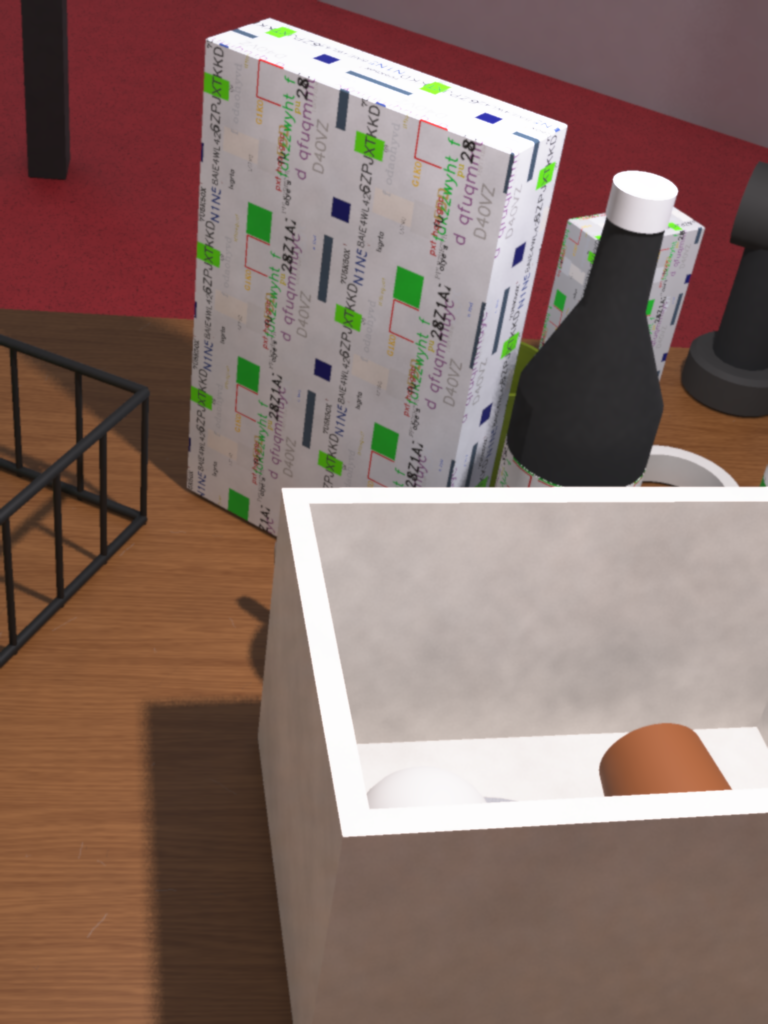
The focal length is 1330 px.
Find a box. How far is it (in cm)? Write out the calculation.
Position in the image: (355, 271)
Opposite edges: (197, 260), (522, 331)
Span in the image = sqrt((522 - 197)**2 + (331 - 260)**2) = 333 px
True span ~ 19.7 cm
Depth = focal length * true span / span in the image = 1330 * 19.7 / 333 = 78.7 cm
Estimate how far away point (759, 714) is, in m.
0.763
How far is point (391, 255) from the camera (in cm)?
69.9
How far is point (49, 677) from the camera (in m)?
0.739
